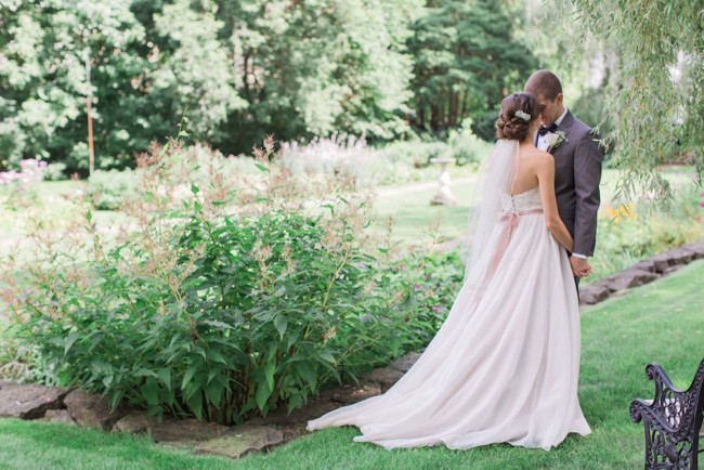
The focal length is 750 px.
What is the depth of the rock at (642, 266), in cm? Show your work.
Endpoints: (631, 266), (656, 271)
Actual size ≈ 29.3 cm
Size in pixels = √((656 − 631)² + (271 − 266)²) = 25 px
Depth = focal length × actual size ÷ size in pixels = 750 × 29.3 ÷ 25 = 879.0 cm
